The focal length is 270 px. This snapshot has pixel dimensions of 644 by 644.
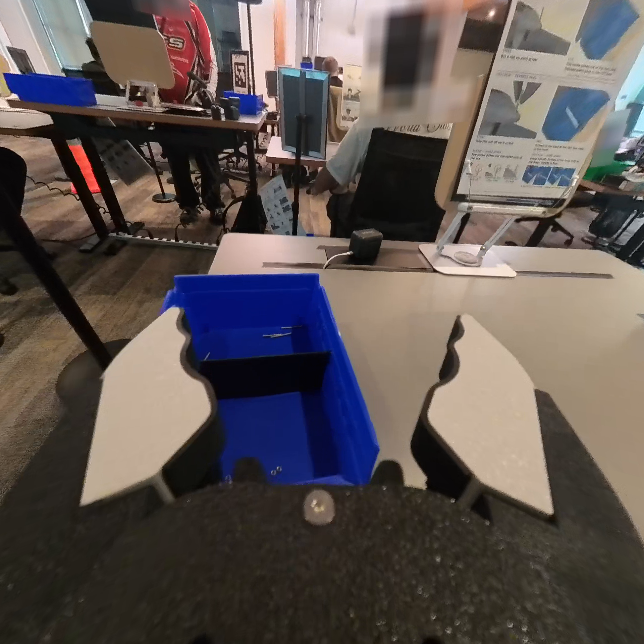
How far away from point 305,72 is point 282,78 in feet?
0.365

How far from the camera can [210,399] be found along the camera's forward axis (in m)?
0.074

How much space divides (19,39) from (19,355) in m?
7.009

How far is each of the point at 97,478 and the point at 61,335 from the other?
1834 mm

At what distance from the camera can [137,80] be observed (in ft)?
4.864

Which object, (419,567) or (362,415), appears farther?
(362,415)

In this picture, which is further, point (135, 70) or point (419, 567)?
point (135, 70)

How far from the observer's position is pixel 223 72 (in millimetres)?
2172

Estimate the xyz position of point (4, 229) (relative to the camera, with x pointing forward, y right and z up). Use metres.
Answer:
(0.737, -0.866, 0.251)

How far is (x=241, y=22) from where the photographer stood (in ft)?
15.446

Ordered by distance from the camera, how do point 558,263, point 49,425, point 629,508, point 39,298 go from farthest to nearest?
point 39,298 → point 49,425 → point 558,263 → point 629,508

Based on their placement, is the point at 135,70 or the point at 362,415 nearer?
the point at 362,415

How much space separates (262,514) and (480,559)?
1.45 inches

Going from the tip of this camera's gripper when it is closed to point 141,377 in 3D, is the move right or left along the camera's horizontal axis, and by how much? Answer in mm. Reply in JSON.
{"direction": "left", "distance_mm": 53}

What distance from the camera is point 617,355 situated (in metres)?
0.507

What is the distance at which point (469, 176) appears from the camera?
572mm

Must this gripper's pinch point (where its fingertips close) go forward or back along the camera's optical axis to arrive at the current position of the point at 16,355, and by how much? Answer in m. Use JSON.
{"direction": "forward", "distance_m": 1.119}

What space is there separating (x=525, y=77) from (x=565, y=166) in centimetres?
21.4

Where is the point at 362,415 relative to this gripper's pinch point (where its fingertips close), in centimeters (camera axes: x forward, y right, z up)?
(11.2, 3.9, -9.9)

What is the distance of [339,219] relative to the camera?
1487mm

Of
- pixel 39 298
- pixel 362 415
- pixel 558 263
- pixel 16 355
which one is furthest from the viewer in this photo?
pixel 39 298

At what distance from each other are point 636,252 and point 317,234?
317.8 centimetres

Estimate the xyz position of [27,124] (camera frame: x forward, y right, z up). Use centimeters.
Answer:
(148.6, -162.3, 108.4)

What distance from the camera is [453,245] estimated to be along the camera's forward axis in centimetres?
81.5

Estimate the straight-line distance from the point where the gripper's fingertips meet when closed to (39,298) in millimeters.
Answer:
2164

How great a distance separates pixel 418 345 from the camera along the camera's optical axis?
0.476 m

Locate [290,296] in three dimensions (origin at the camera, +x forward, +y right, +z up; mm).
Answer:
(442, -51, 43)
